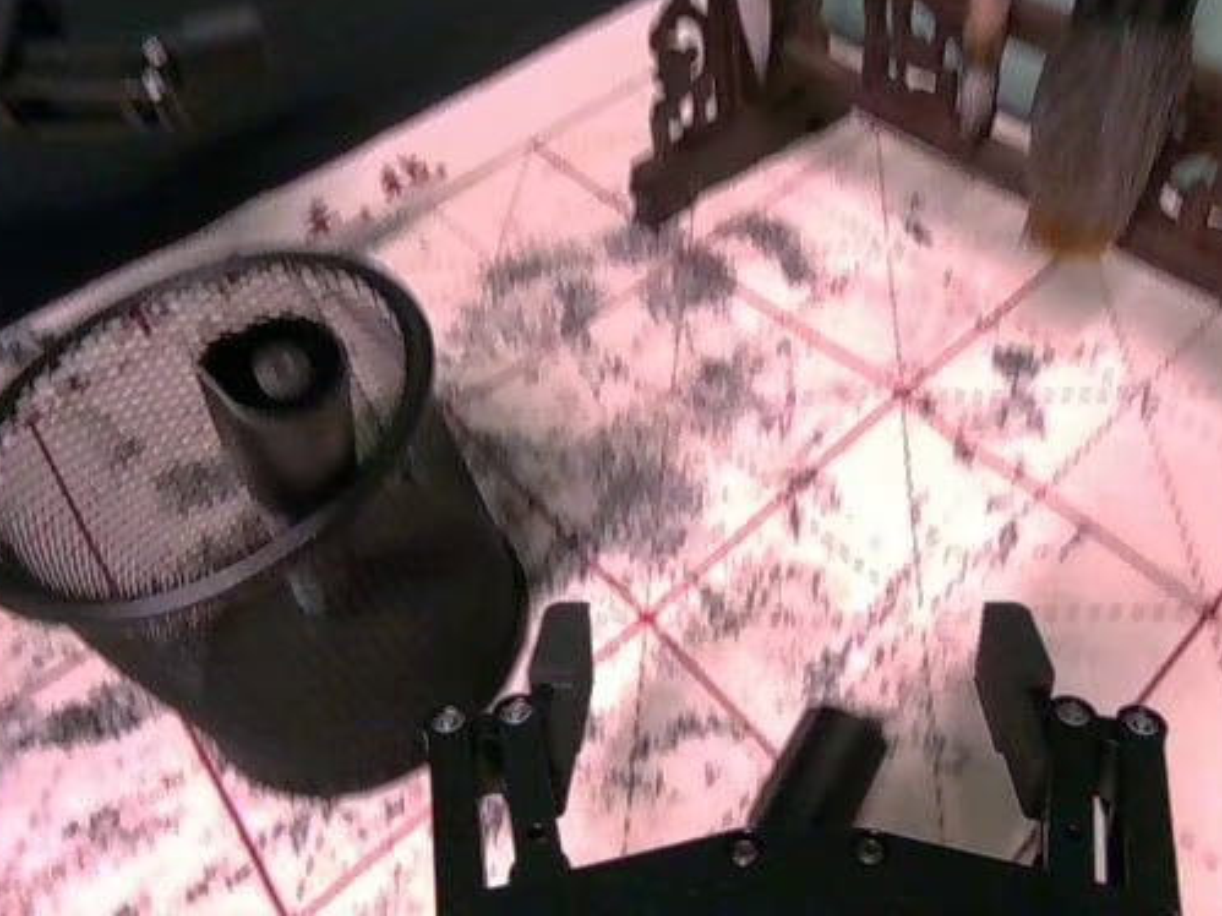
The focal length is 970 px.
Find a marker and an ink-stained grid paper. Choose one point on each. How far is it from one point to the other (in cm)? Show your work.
Marker: at (814, 772), depth: about 21.3 cm
Ink-stained grid paper: at (944, 451), depth: about 29.4 cm
Difference in the image plane: about 7.6 cm
Depth difference = 29.4 - 21.3 = 8.1 cm
Total distance = sqrt(difference in the image plane^2 + depth difference^2) = sqrt(7.6^2 + 8.1^2) = 11.1 cm
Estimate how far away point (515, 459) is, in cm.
30.3
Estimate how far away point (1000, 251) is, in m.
0.359
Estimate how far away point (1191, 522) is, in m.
0.270
